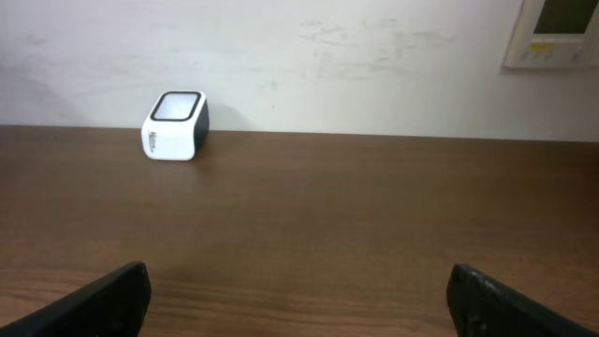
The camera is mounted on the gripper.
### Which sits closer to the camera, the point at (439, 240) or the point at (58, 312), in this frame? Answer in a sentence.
The point at (58, 312) is nearer.

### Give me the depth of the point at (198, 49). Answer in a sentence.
I'd estimate 22.4 inches.

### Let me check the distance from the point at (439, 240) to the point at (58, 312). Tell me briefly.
About 14.5 inches apart.

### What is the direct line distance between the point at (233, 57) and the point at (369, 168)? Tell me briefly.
Around 12.8 inches.

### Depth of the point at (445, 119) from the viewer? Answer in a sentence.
I'd estimate 23.8 inches.

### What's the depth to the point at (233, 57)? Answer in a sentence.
It's about 22.5 inches away.

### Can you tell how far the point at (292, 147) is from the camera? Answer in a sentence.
I'd say 22.6 inches.

